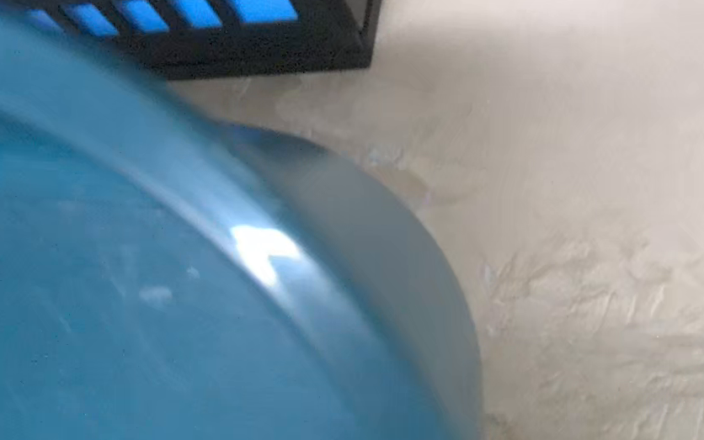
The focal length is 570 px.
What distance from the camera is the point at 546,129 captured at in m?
0.18

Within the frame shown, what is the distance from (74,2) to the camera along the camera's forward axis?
0.23 m

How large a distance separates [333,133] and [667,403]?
13.9 cm

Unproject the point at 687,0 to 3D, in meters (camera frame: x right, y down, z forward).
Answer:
(0.110, -0.068, 0.180)

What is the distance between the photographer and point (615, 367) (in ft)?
0.46

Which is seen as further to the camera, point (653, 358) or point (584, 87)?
point (584, 87)

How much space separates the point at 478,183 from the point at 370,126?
0.150 feet

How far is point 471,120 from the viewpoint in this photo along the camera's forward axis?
19.3cm

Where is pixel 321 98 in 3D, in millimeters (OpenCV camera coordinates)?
(-8, -39, 222)

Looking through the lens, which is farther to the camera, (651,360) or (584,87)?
(584,87)

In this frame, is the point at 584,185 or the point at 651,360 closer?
the point at 651,360

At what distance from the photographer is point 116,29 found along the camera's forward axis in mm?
238

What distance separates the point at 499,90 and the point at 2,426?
0.16 m

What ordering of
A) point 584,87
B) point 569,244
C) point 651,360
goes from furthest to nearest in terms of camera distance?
point 584,87 → point 569,244 → point 651,360

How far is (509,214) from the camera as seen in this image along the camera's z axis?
17.2 cm

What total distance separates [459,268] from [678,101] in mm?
84

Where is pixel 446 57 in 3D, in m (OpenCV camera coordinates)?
(0.035, -0.052, 0.208)

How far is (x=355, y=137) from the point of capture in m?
0.21

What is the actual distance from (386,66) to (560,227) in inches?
3.48

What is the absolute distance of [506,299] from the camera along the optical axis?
0.16 m

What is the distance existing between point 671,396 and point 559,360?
0.03 metres

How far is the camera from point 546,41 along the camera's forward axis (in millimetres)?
195

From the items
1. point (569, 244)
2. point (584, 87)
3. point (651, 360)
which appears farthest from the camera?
point (584, 87)
